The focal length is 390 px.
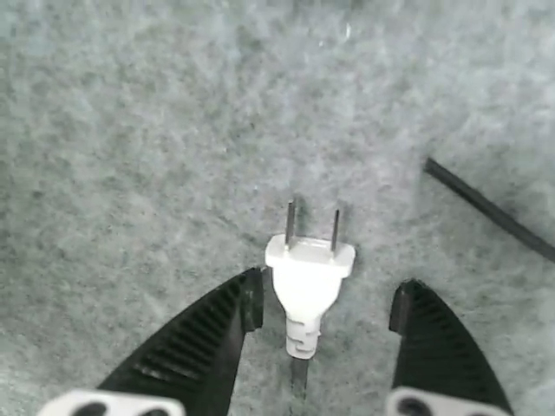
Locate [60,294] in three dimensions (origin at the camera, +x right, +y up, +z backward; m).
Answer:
(-0.089, -0.034, -0.156)

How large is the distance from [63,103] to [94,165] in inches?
0.81

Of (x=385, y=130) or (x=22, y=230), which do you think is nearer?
(x=385, y=130)

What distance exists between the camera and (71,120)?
122 millimetres

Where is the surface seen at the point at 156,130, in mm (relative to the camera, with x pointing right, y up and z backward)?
(-39, 24, -118)

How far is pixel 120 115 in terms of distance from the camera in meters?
0.119

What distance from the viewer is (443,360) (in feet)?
0.283

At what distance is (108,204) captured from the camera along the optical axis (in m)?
0.133

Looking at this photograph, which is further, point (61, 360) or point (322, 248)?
point (61, 360)

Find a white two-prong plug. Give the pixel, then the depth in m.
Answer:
[310, 264], 0.121 m

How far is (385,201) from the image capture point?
114mm

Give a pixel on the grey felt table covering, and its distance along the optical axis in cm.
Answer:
(131, 130), 12.0 cm

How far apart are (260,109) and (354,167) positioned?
3.1cm

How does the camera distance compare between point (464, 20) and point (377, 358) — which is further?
point (377, 358)

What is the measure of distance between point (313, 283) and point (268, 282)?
0.019 meters

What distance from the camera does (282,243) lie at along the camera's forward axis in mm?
125

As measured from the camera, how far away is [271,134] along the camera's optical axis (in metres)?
0.112

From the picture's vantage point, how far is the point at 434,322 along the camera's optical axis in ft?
0.327

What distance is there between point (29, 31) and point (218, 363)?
10.8 centimetres
